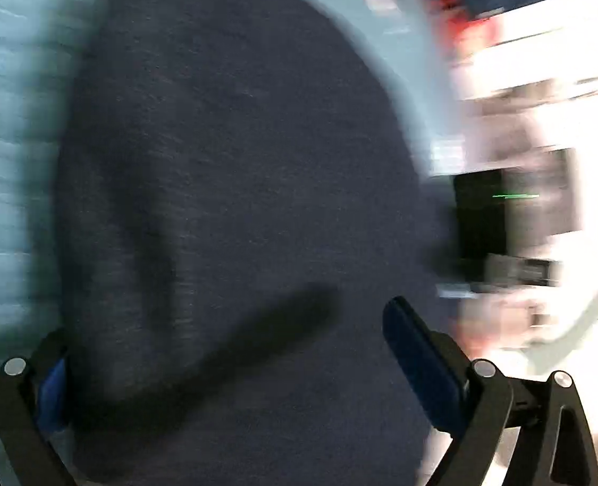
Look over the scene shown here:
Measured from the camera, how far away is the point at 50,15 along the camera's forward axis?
0.075 m

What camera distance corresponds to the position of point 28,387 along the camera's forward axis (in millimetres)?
58

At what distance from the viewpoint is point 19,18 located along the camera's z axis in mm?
65

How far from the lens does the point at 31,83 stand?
7.4cm

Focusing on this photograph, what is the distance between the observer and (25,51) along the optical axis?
0.070 m
